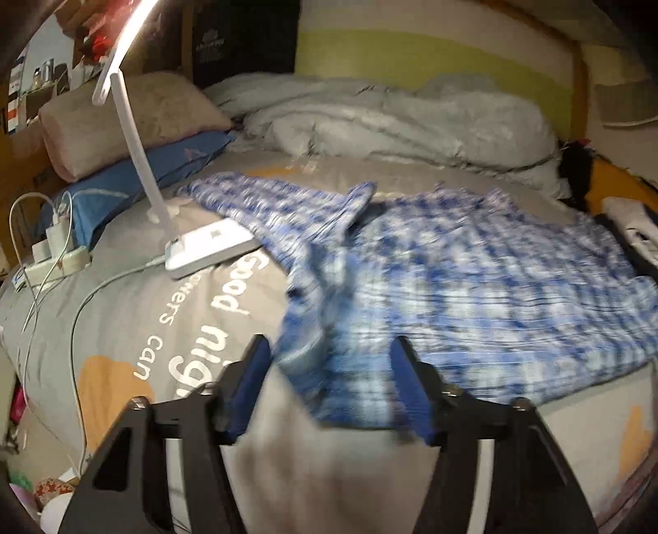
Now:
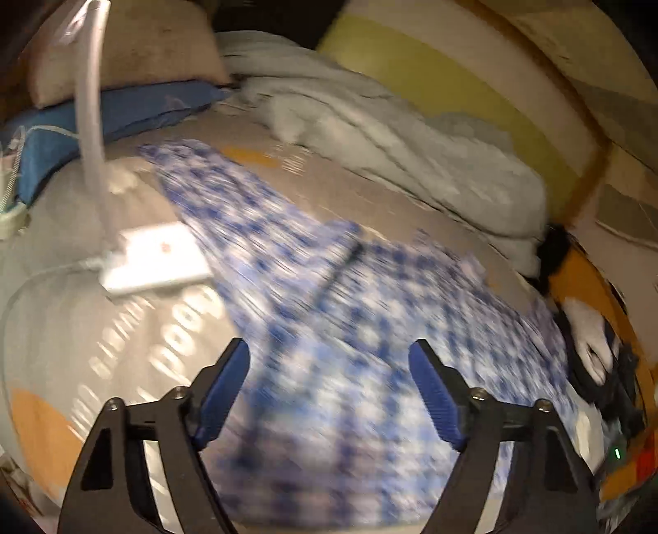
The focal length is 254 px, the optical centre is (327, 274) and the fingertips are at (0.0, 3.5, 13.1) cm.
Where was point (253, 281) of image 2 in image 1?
[290, 233]
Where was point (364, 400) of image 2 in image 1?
[408, 296]
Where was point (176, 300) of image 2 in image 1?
[230, 267]
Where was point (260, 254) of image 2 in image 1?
[294, 222]
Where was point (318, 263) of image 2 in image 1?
[344, 214]
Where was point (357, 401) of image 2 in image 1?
[401, 297]
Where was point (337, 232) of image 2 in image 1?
[355, 193]
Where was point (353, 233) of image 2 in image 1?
[369, 187]
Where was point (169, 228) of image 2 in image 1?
[215, 223]
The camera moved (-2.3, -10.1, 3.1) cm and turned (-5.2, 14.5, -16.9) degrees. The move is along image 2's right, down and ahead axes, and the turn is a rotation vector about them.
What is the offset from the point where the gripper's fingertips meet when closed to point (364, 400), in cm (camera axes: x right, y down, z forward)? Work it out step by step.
Match in image 1: (408, 296)
Lens distortion: too large to triangulate
Depth by eye ≈ 21.4 cm
Right of the camera ≈ 3.5 cm
Down from the camera ≈ 11.8 cm
Offset = (right, down, depth) - fingertips = (3.5, 11.8, 21.4) - (0.0, 3.5, 13.1) = (3.5, 8.3, 8.3) cm
Between the fingers? no
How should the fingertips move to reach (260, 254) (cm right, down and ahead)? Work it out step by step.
Match in image 1: (294, 222)
Lens distortion: small
Without the rotation = (294, 222) rotated by (5.2, -14.5, 16.9) degrees = (246, 176)
Shift in y = 176 - 254 = -78 px
Pixels from centre = 176 - 274 = -98 px
Depth = (focal length × move down - pixels from centre × move ahead) / shift = (254 × (-10.1) - (-98) × 3.1) / (-78) = (-2565.4 - (-303.8)) / (-78) = -2261.6 / (-78) = 29.0 cm
Right of the camera ≈ -7.9 cm
Down from the camera ≈ -2.4 cm
Offset = (right, down, depth) - fingertips = (-7.9, -2.4, 29.0) - (0.0, 3.5, 13.1) = (-7.9, -5.9, 15.9) cm
Between the fingers? no
